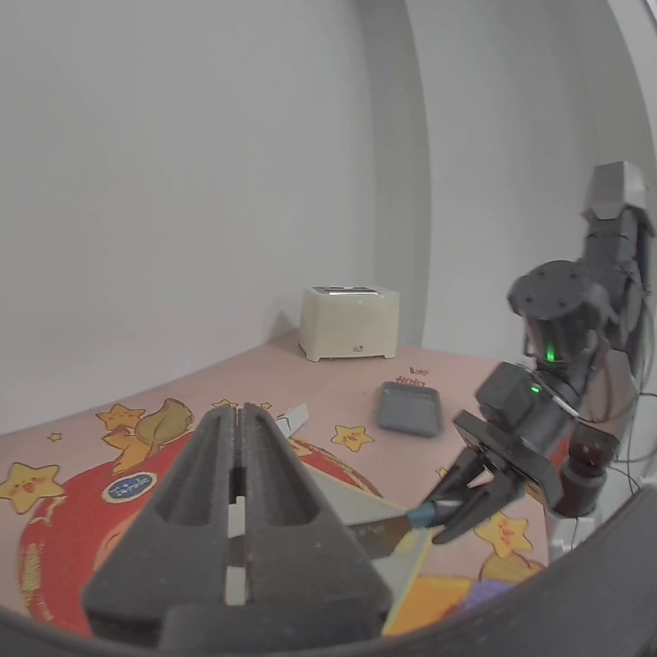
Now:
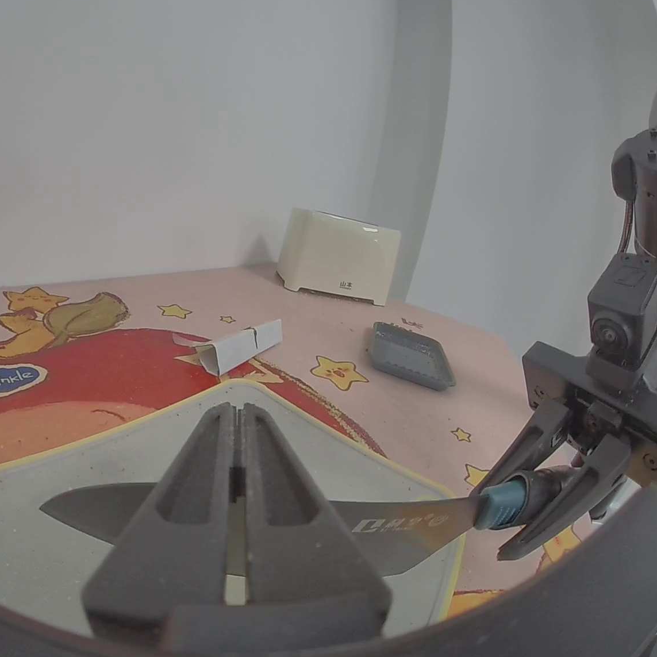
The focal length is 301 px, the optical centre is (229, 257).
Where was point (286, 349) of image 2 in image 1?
[312, 425]
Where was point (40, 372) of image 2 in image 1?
[152, 476]
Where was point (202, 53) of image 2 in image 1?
[208, 184]
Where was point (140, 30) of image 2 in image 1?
[157, 185]
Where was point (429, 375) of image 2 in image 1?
[422, 428]
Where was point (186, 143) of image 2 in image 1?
[208, 262]
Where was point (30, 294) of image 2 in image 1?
[115, 411]
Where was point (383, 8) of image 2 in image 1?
[354, 57]
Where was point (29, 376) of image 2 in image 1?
[146, 481]
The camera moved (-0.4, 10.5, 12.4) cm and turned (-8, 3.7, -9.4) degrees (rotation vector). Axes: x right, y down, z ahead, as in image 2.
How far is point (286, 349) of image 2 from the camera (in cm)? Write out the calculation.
Match in image 1: (312, 425)
Lens distortion: too large to triangulate
Estimated depth ~ 32.7 cm
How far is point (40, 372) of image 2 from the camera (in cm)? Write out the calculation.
Match in image 1: (152, 476)
Lens distortion: too large to triangulate
Estimated depth ~ 19.5 cm
